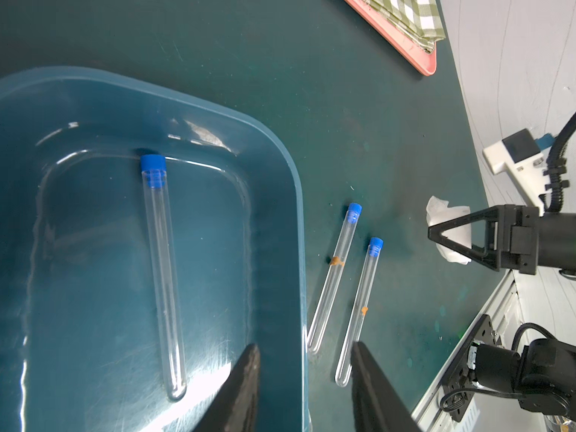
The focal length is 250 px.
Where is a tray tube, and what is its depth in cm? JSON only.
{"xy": [163, 273], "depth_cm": 18.1}
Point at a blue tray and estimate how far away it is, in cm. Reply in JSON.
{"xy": [298, 234], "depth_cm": 17.7}
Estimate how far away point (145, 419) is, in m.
0.167
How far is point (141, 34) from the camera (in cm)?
19.3
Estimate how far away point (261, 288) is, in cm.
20.6
